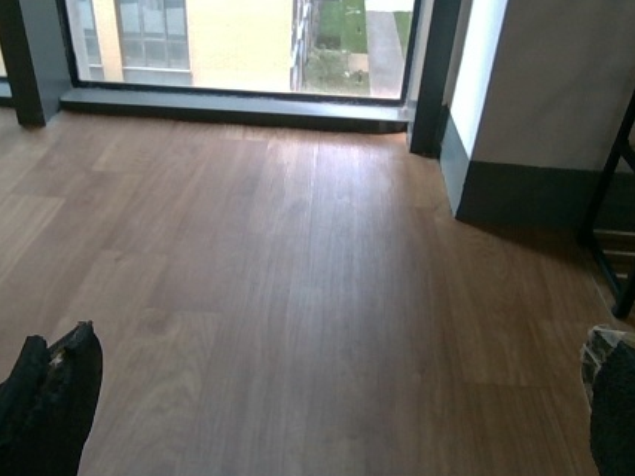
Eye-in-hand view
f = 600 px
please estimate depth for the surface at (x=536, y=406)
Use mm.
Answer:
713
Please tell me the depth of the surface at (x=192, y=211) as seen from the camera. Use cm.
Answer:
103.1
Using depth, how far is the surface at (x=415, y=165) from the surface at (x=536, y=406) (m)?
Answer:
0.606
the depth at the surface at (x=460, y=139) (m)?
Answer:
1.052
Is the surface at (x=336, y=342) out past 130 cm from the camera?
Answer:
no
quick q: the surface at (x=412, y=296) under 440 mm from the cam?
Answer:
no
